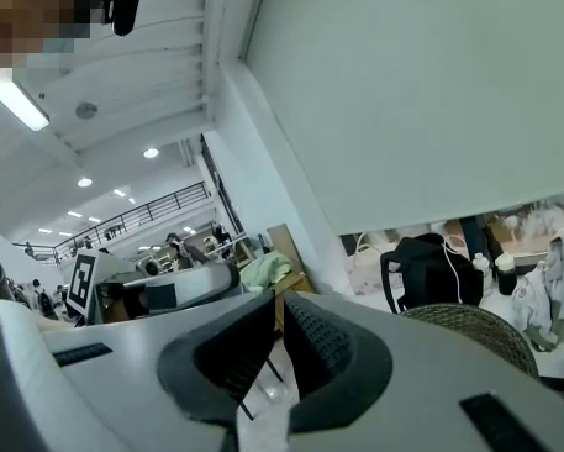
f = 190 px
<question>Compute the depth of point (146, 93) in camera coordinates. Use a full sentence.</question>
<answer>The z-distance from the camera to point (146, 93) is 138.4 centimetres.</answer>
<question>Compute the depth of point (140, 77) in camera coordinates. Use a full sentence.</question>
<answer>The z-distance from the camera to point (140, 77) is 116.3 centimetres.</answer>
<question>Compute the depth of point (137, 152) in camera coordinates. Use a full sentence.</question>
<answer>The z-distance from the camera to point (137, 152) is 186.6 centimetres.</answer>
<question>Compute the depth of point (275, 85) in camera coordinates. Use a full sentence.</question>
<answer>The z-distance from the camera to point (275, 85) is 113.7 centimetres.</answer>
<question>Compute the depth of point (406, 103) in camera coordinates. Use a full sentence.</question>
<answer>The z-distance from the camera to point (406, 103) is 54.7 centimetres.</answer>
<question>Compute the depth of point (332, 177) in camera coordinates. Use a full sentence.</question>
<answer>The z-distance from the camera to point (332, 177) is 113.0 centimetres.</answer>
